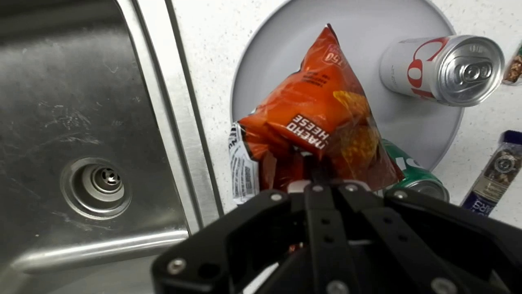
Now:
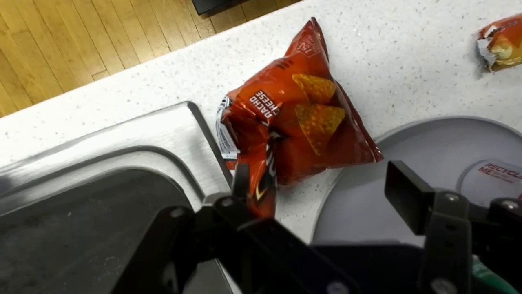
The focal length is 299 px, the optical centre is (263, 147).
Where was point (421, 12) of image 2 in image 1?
out of view
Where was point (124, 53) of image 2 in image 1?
out of view
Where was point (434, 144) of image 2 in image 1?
[376, 10]
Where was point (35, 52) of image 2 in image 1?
out of view
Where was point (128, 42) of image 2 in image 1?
out of view
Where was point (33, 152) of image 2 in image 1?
out of view
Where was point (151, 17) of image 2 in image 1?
out of view
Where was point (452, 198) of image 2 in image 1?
on the gripper
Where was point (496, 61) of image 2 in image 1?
out of view
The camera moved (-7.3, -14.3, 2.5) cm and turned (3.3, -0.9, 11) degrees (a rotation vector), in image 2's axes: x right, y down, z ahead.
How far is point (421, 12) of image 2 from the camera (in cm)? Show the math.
In image 1: out of view, so can't triangulate
Depth by eye ≈ 26.6 cm
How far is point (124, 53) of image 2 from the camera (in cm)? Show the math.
In image 1: out of view, so can't triangulate
Depth by eye ≈ 108.3 cm
